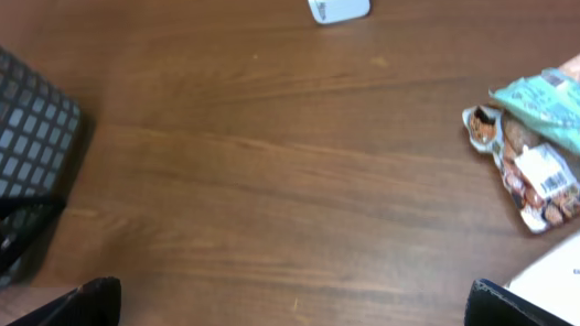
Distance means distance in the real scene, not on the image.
- the spot at pixel (461,31) ↔ the spot at pixel (391,290) distance: 35.5 cm.
- the spot at pixel (556,246) ↔ the spot at pixel (174,2) distance: 76.5 cm.
- the spot at pixel (401,262) ↔ the spot at pixel (372,120) distance: 19.0 cm.
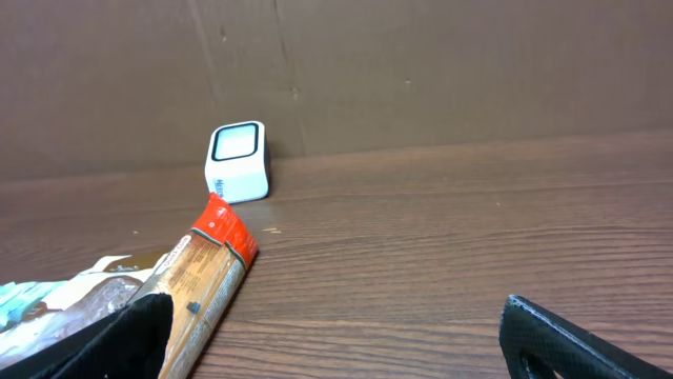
- the spot at pixel (205,68) ↔ the spot at pixel (185,317) distance: 46.5 cm.
- the spot at pixel (222,188) ↔ the spot at pixel (40,250) distance: 27.2 cm.
- the spot at pixel (637,320) ↔ the spot at pixel (597,361) distance: 27.8 cm.
